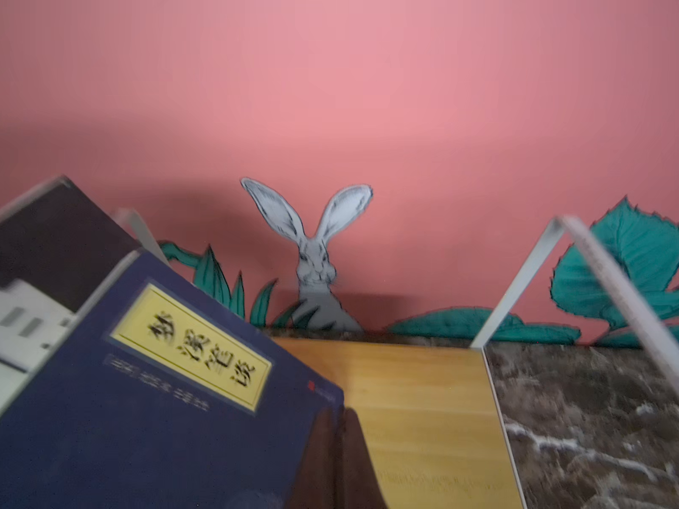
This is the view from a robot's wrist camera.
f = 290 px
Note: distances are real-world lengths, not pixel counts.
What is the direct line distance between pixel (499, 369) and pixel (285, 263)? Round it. 39 centimeters
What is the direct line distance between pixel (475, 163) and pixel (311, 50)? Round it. 21 centimeters
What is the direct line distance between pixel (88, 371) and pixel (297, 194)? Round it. 28 centimeters
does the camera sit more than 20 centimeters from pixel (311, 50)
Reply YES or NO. YES
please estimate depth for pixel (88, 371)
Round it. 12 centimeters
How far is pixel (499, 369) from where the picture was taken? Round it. 48 centimeters
